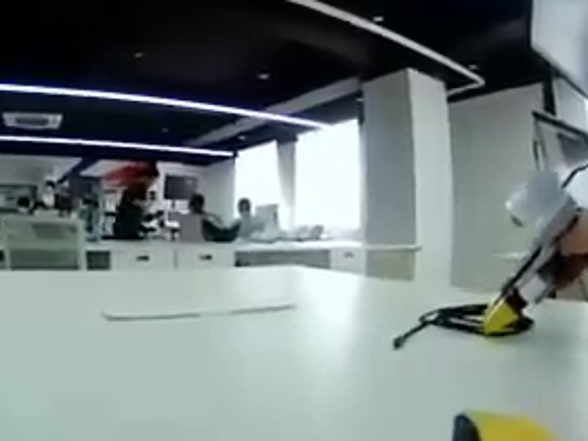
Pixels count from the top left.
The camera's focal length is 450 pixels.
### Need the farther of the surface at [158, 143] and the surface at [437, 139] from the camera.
surface at [158, 143]

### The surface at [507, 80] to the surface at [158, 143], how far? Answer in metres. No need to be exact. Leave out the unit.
4.8

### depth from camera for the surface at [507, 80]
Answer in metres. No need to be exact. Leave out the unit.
5.1

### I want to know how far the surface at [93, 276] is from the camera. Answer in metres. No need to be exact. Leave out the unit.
0.9

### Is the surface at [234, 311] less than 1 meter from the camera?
yep

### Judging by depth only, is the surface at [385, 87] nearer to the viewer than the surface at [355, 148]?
yep

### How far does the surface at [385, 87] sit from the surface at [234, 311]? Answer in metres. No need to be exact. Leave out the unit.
4.9

